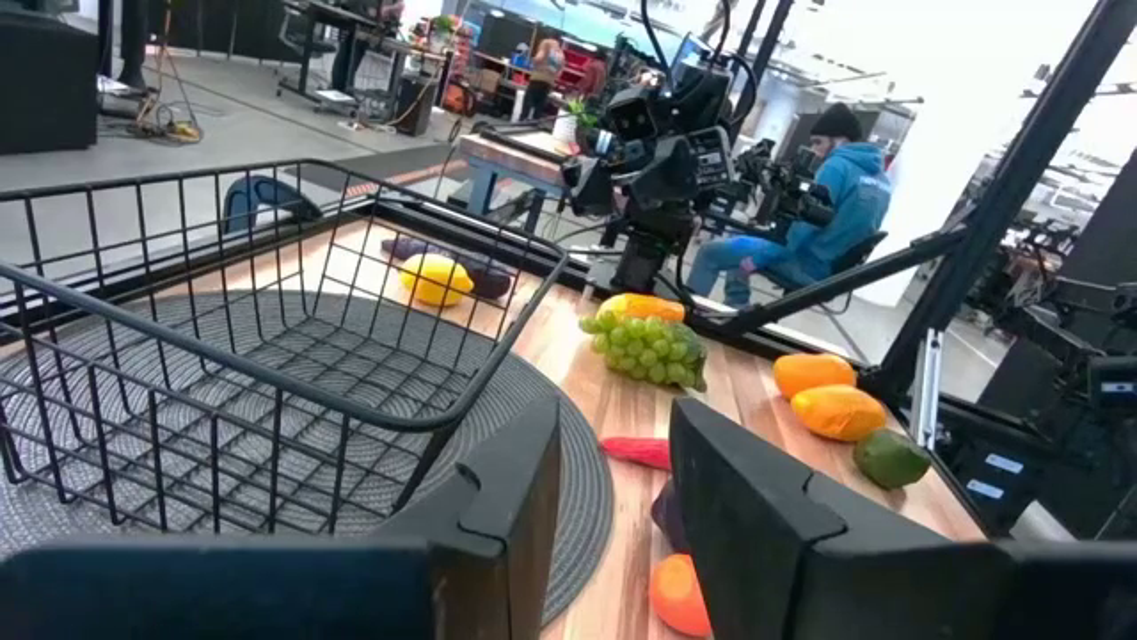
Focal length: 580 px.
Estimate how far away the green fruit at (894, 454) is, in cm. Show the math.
Real size ≈ 5.1 cm
Endpoints: (873, 481), (907, 438)
Apparent size = √((907 - 873)² + (481 - 438)²) = 55 px
Depth = focal length × real size / apparent size = 580 × 5.1 / 55 = 53.8 cm
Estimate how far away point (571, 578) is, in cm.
30.9
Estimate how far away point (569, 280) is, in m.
0.771
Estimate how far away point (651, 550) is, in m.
0.349
